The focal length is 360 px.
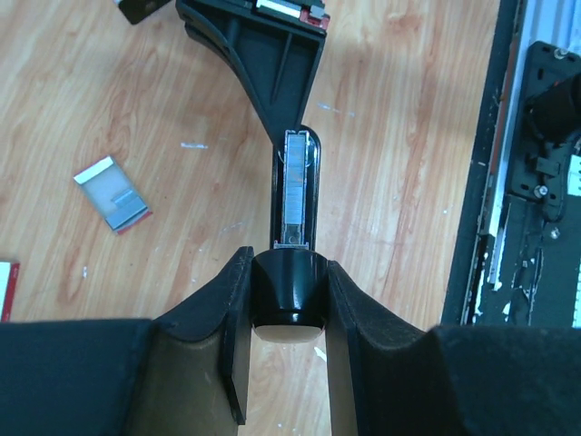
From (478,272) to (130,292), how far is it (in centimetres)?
36.2

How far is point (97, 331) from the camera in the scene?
0.04 meters

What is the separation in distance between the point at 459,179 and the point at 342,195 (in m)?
0.14

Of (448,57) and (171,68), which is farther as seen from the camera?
(448,57)

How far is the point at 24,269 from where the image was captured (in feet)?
1.04

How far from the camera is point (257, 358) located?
0.34 meters

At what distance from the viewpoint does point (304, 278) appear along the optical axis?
0.410ft

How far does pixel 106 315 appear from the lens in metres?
0.32

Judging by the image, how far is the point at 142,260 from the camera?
1.095 feet

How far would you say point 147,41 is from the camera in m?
0.36

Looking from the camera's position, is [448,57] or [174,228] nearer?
[174,228]

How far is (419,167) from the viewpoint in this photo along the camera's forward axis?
1.282 feet

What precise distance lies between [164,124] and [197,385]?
0.34 metres

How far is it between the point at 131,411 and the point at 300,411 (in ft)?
1.12

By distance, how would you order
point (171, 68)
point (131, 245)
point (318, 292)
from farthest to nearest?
point (171, 68) > point (131, 245) > point (318, 292)

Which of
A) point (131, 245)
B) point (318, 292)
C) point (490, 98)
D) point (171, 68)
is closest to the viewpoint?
point (318, 292)

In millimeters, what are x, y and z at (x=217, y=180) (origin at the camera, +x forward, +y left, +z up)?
(355, 79, 41)

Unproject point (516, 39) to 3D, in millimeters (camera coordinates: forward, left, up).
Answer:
(443, -278, 229)

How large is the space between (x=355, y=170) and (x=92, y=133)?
0.874 feet

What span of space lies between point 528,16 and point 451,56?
132 mm

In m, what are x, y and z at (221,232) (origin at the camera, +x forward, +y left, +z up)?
(0.349, 0.074, -0.011)

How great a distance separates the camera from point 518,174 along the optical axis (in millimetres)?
401

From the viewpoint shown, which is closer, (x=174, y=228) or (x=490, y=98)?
(x=174, y=228)
